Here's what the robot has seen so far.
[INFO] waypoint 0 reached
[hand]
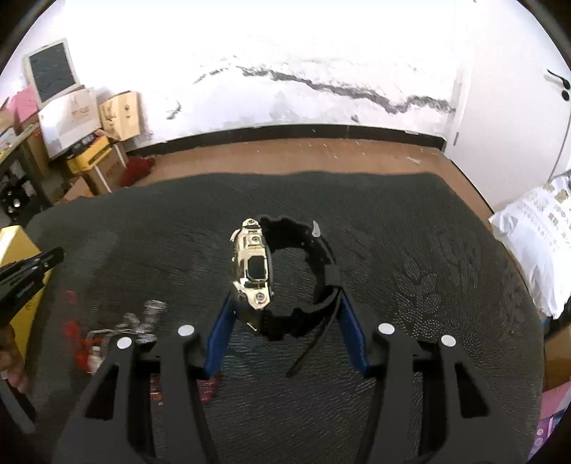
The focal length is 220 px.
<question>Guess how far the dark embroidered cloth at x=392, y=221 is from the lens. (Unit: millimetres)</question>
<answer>Approx. 242 mm</answer>
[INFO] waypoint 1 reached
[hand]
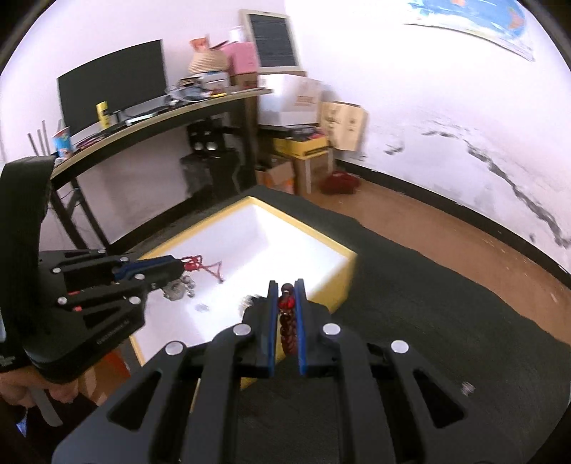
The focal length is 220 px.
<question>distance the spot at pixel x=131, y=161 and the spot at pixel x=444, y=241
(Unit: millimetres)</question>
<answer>Approx. 1910 mm</answer>
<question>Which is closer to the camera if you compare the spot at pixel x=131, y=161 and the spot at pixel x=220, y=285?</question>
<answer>The spot at pixel x=220, y=285</answer>
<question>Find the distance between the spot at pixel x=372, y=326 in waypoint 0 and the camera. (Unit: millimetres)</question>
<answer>Approx. 78 mm</answer>
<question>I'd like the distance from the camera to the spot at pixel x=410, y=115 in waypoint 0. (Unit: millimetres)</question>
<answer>Approx. 1192 mm</answer>
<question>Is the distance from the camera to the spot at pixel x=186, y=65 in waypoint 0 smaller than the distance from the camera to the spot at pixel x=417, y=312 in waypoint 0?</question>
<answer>No</answer>
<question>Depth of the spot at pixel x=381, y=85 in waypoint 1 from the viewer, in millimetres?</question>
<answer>Approx. 1122 mm</answer>
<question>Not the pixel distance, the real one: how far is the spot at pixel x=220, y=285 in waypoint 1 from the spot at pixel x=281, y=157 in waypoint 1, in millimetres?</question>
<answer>Approx. 1129 mm</answer>
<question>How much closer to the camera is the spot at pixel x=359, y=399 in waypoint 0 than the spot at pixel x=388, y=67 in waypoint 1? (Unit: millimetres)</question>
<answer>881 mm</answer>
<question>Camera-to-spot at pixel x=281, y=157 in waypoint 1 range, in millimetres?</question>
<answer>Approx. 1357 mm</answer>
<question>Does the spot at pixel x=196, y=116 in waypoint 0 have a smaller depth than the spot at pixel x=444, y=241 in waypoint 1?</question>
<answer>No</answer>
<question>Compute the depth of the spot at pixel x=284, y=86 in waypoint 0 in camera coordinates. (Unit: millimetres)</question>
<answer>Approx. 1120 mm</answer>
